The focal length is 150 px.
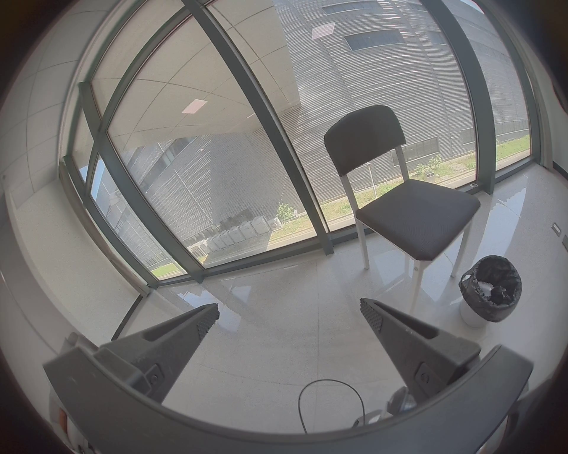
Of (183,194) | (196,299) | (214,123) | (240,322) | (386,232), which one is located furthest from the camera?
(196,299)

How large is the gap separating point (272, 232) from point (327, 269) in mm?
514

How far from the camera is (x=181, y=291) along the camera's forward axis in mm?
1562

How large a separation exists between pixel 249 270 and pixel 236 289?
21.6 centimetres

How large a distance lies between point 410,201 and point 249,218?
3.361 ft

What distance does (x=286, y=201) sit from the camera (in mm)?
1069

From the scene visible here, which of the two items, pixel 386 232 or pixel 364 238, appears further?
pixel 364 238

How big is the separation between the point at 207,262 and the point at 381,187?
176.1cm

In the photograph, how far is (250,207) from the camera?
1.123 m

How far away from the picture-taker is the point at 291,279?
1055 millimetres

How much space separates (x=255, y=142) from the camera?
0.857 metres

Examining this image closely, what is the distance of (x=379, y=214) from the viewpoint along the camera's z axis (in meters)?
0.513

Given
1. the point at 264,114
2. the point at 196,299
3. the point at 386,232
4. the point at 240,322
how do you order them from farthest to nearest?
1. the point at 196,299
2. the point at 240,322
3. the point at 264,114
4. the point at 386,232

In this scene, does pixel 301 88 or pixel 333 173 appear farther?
pixel 333 173

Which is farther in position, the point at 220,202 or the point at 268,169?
the point at 220,202

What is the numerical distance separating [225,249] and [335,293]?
1.049m

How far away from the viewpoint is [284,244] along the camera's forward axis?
50.76 inches

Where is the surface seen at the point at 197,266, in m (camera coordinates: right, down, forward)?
(-0.965, 0.438, 1.547)

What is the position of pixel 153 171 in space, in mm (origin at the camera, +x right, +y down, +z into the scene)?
(-1110, -475, 1013)

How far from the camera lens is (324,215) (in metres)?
1.094

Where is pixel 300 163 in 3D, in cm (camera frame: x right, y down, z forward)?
(10.5, -39.8, 90.9)

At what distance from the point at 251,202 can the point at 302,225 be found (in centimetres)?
42.2

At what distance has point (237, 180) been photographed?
101.4cm
